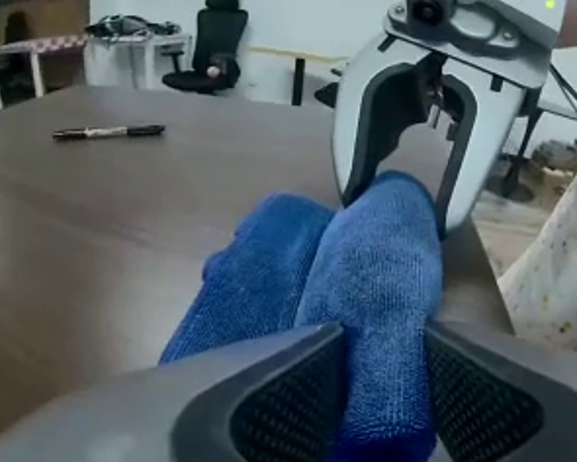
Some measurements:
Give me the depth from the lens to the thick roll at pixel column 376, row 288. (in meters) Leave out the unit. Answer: 0.121
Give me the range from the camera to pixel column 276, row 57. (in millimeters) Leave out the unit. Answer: 2346
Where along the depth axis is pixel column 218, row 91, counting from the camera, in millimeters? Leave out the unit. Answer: 2500
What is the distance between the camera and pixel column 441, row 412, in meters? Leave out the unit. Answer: 0.094
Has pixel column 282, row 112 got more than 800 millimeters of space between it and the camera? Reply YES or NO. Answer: NO.
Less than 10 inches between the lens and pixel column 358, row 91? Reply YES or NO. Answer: YES.
